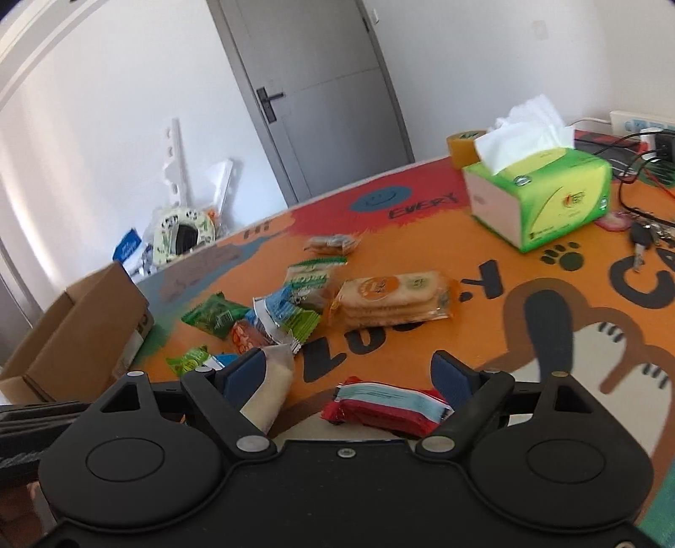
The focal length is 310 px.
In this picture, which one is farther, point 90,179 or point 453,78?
point 90,179

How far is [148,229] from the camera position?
1517 mm

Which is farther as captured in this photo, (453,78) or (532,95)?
(453,78)

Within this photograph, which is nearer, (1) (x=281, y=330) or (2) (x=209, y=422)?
(2) (x=209, y=422)

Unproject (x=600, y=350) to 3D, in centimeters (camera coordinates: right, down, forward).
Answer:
(15.2, 4.4, 14.1)

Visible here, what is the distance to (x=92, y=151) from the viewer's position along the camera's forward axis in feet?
4.69

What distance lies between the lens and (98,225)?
1.68 metres

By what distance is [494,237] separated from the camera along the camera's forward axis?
27.6 centimetres

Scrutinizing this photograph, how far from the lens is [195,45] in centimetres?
130.7

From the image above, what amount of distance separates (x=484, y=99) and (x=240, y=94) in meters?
1.35

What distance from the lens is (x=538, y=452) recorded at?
48mm

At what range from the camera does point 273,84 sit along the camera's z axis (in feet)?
5.04

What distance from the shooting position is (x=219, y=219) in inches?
65.37

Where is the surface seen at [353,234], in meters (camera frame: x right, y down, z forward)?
(0.007, -0.053, 0.377)

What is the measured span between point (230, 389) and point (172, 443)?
49mm

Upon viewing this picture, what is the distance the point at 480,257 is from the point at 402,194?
0.698 ft

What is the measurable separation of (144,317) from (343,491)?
1.269 feet

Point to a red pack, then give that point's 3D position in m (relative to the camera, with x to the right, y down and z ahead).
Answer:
(384,404), at (0.019, 0.066, 0.154)
